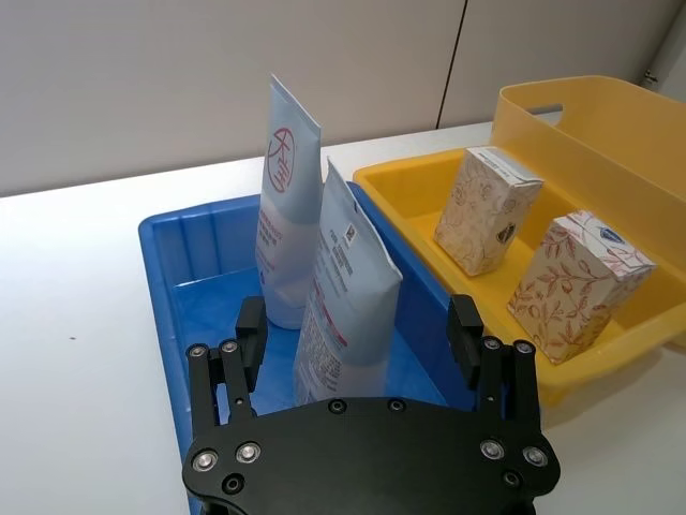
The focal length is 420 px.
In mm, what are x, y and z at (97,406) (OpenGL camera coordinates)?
(-159, -95, -270)

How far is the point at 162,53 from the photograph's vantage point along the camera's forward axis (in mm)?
390

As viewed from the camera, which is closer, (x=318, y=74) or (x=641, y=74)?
(x=318, y=74)

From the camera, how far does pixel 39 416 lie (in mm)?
259

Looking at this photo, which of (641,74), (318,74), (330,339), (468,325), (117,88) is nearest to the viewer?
(468,325)

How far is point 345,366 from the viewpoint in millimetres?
181

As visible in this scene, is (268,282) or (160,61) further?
(160,61)

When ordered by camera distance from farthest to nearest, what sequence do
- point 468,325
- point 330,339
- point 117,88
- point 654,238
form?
1. point 117,88
2. point 654,238
3. point 330,339
4. point 468,325

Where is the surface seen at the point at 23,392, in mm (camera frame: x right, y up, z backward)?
(-205, -86, -268)

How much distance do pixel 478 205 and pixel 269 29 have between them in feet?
0.90

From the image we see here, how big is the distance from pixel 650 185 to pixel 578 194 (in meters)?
0.06

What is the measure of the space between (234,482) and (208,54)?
0.41 meters

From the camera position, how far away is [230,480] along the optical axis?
101 millimetres

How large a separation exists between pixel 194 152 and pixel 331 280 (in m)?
0.37

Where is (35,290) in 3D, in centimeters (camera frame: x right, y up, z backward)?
(-23.9, -2.4, -32.6)

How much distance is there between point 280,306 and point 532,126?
0.956ft

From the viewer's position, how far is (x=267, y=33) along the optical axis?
1.400 feet

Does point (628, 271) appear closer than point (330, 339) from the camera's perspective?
No

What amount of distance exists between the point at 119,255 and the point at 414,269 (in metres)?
0.26

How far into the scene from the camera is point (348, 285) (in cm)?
16.0

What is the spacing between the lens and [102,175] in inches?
17.26

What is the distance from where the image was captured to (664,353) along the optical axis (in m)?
0.35

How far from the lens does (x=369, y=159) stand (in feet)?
1.78
